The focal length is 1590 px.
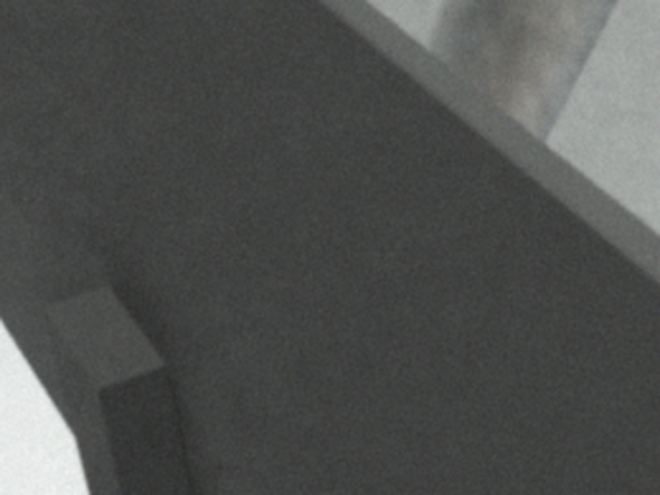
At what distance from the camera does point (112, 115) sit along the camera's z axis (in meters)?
0.514

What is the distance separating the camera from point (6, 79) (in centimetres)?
64.4

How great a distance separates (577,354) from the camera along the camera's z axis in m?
0.277

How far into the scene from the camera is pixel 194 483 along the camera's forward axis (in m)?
0.587
